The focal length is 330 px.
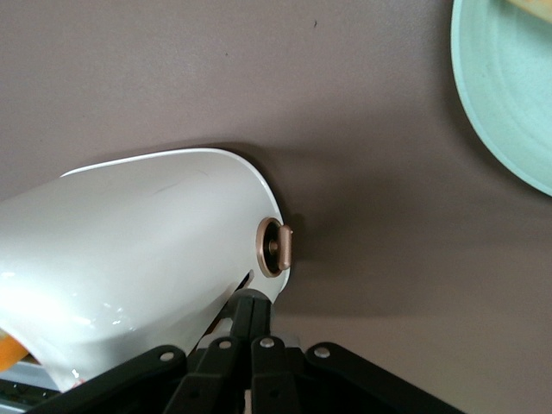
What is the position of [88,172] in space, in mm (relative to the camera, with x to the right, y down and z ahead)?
(-127, -24, 219)

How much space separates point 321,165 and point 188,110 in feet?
0.349

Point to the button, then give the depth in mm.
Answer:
(278,247), 210 mm

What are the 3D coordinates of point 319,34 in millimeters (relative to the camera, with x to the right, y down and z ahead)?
(24, -103, 197)

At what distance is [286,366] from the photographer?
9.7 centimetres

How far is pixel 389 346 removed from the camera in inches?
10.85

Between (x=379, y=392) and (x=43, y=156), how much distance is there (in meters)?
0.354

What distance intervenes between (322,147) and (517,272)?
15.2 centimetres

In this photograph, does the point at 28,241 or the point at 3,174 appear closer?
the point at 28,241

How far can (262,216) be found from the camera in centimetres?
21.0

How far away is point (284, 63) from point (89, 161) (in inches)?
7.98

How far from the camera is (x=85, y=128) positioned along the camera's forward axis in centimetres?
28.4

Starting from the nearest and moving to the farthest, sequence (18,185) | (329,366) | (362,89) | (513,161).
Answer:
1. (329,366)
2. (513,161)
3. (362,89)
4. (18,185)

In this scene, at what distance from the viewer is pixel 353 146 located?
21.7 centimetres

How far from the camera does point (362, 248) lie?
0.246 m

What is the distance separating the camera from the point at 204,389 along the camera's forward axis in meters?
0.086

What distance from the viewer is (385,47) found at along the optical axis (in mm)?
188

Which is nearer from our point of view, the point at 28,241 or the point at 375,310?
the point at 28,241
